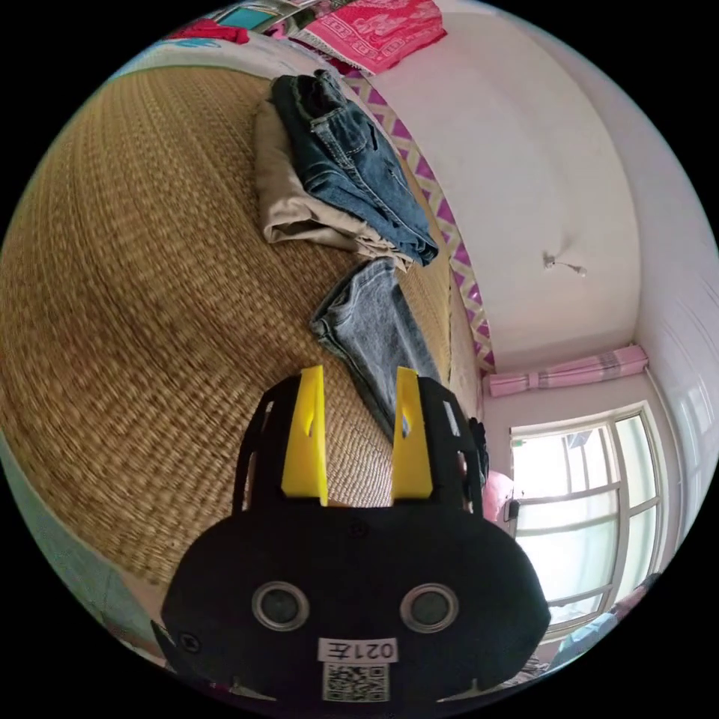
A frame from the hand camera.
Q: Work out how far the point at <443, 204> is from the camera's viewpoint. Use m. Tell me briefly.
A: Approximately 1.965 m.
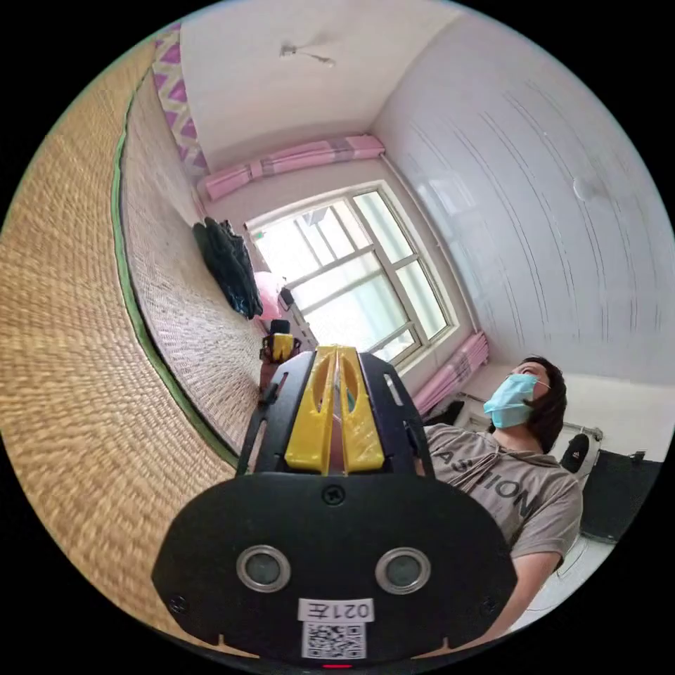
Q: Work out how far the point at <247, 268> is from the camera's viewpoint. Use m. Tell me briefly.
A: Approximately 1.238 m.
